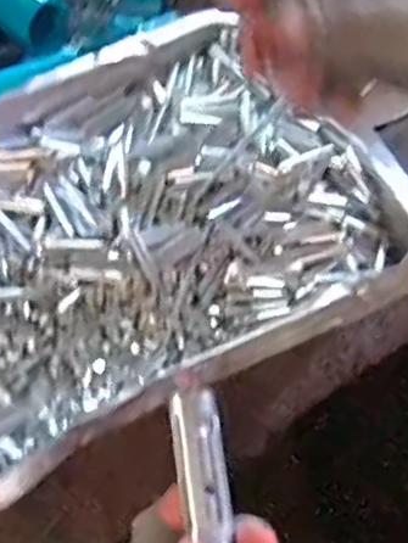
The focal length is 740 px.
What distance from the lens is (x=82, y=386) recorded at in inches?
12.37

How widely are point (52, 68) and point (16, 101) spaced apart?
0.03 metres

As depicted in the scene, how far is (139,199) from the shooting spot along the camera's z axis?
351 millimetres

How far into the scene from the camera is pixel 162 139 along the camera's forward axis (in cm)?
36.4

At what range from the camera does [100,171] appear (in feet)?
1.17

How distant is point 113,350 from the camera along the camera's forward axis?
12.81 inches

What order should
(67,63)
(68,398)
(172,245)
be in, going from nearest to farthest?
1. (68,398)
2. (172,245)
3. (67,63)

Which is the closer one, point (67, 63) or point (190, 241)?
point (190, 241)

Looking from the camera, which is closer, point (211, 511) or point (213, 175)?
point (211, 511)

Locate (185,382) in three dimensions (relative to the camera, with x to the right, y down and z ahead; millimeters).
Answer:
(-8, 46, 299)

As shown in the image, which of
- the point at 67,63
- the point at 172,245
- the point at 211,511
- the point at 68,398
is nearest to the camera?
the point at 211,511

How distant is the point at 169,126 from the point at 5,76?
0.288 feet

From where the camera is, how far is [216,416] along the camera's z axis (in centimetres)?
26.8

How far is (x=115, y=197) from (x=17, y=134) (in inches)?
2.29

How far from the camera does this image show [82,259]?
1.113 feet

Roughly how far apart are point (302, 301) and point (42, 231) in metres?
0.12

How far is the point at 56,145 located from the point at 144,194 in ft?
0.16

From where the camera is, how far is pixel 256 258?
0.35m

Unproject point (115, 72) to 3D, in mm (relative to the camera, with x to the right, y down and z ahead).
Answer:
(-45, -99, 385)

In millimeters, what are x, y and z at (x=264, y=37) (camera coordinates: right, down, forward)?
(22, -83, 275)

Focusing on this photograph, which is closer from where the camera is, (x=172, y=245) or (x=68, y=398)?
(x=68, y=398)

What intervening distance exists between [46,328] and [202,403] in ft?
0.30

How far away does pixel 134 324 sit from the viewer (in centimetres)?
33.0
